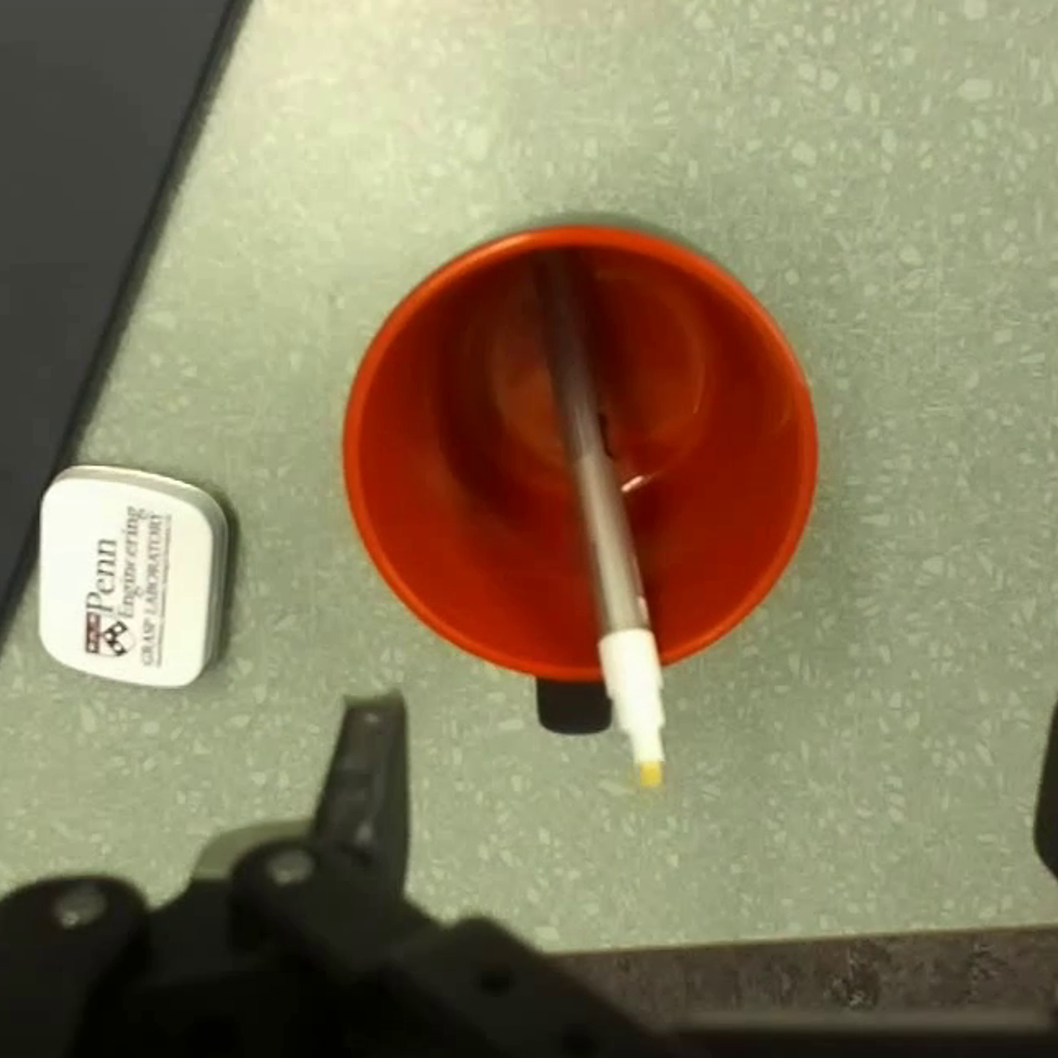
* **the small white box - width:** 5 centimetres
